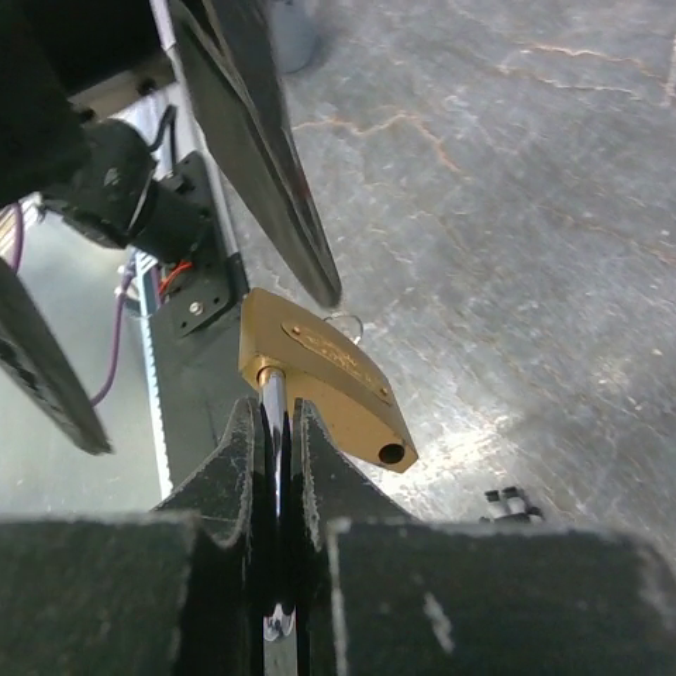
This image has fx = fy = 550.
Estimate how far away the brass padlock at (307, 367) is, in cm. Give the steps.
Real size ≈ 7.0 cm
Edges: (240, 319), (413, 443)
Size in the image = √((413 − 240)² + (443 − 319)²) = 213 px
Distance from the camera = focal length × real size ÷ size in the image = 550 × 7.0 ÷ 213 = 18.1 cm
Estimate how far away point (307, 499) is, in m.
0.083
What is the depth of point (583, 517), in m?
0.261
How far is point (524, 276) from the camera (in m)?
0.315
